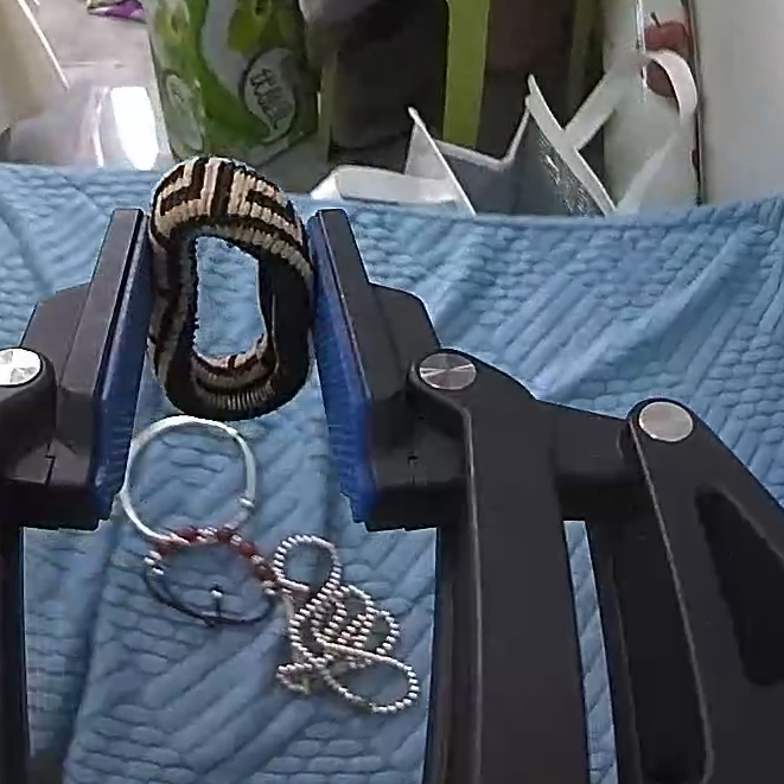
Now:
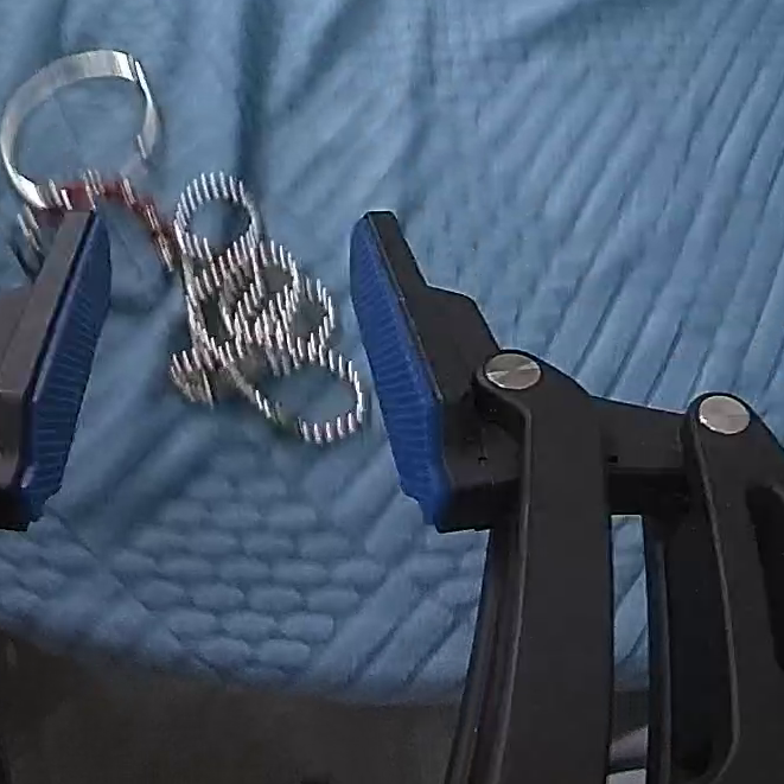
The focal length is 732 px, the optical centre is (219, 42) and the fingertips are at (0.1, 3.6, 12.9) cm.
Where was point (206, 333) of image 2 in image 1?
[305, 649]
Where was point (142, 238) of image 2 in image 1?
[249, 577]
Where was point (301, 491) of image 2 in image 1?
[371, 746]
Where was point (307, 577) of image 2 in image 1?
out of view
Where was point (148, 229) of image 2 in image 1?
[254, 569]
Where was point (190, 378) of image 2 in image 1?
[293, 679]
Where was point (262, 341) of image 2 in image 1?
[346, 651]
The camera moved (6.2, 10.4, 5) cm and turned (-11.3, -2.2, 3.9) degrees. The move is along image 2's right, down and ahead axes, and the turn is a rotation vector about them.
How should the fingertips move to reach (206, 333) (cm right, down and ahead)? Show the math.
In image 1: (305, 649)
Lens distortion: too large to triangulate
Depth ≈ 20.6 cm
Right of the camera ≈ -0.4 cm
Down from the camera ≈ 8.7 cm
From the fingertips = (right, down, depth) - fingertips = (-0.4, 8.7, 20.6) - (0.1, 3.6, 12.9) = (-0.5, 5.1, 7.7) cm
Between the fingers? no
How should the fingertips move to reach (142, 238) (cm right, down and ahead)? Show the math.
In image 1: (249, 577)
Lens distortion: too large to triangulate
Depth ≈ 23.8 cm
Right of the camera ≈ -2.6 cm
Down from the camera ≈ 6.6 cm
From the fingertips = (right, down, depth) - fingertips = (-2.6, 6.6, 23.8) - (0.1, 3.6, 12.9) = (-2.7, 3.0, 10.9) cm
Between the fingers? no
